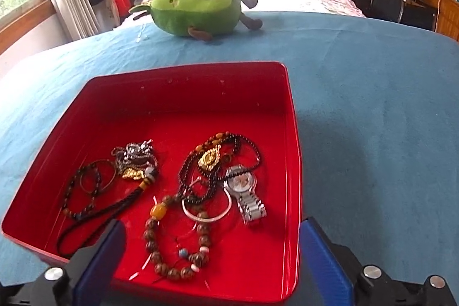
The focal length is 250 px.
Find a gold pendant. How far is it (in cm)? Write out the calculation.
Location: (208, 160)
Edges: (201, 168), (220, 147)
Size in pixels = sqrt((220 - 201)^2 + (168 - 147)^2) = 28 px
Real size: about 2.9 cm
Depth = focal length * real size / size in pixels = 250 * 2.9 / 28 = 25.9 cm
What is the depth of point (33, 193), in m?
0.213
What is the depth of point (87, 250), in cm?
8.1
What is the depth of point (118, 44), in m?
0.540
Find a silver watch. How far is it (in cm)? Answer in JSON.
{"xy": [241, 186], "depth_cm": 23.2}
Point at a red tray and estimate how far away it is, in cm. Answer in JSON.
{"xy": [179, 106], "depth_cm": 31.9}
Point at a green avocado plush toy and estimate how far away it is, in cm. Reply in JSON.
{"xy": [202, 13], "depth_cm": 41.7}
